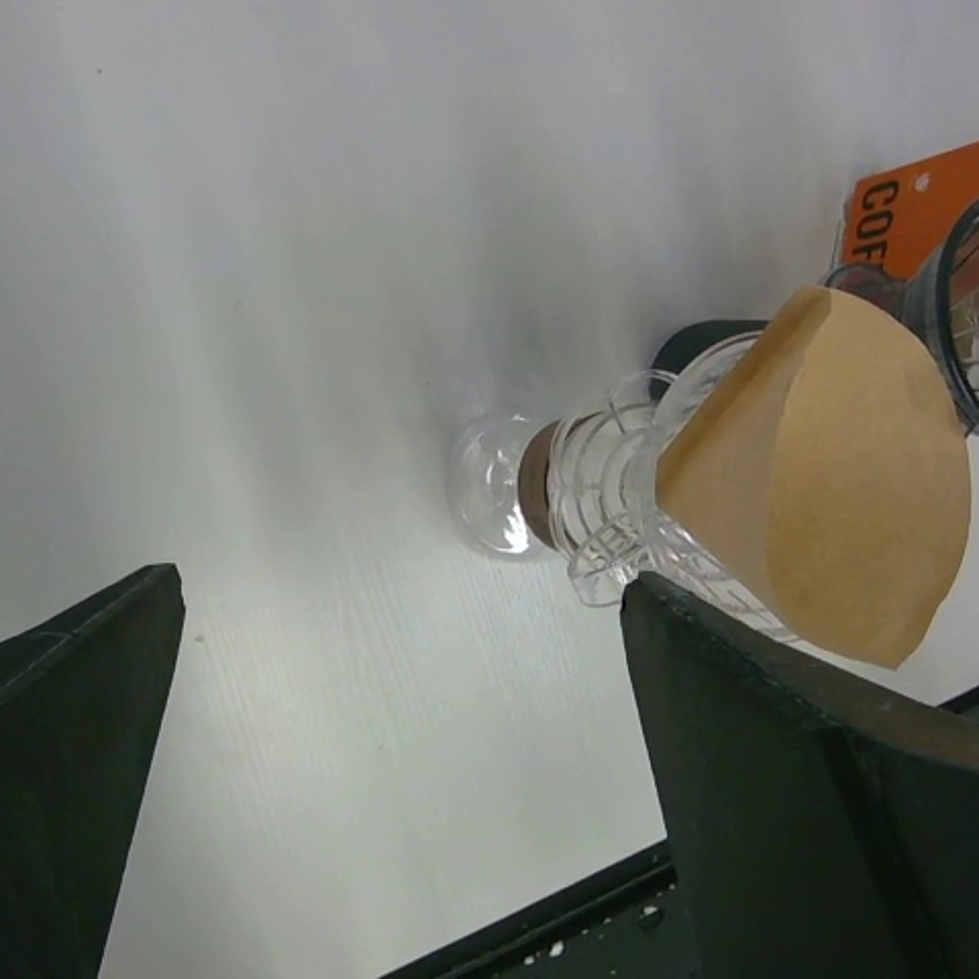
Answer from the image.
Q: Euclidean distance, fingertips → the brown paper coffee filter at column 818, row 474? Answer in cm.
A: It measures 14.9 cm.
